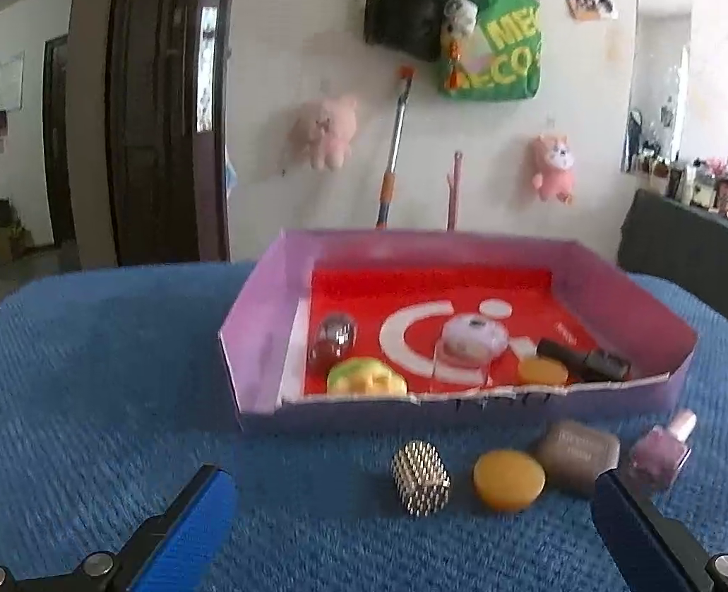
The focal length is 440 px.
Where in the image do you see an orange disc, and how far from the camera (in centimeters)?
(x=508, y=480), 19.6 centimeters
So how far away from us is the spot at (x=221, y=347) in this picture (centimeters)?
22.8 centimeters
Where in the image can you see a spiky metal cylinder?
(x=420, y=480)
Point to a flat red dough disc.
not in view
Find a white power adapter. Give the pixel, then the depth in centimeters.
not in view
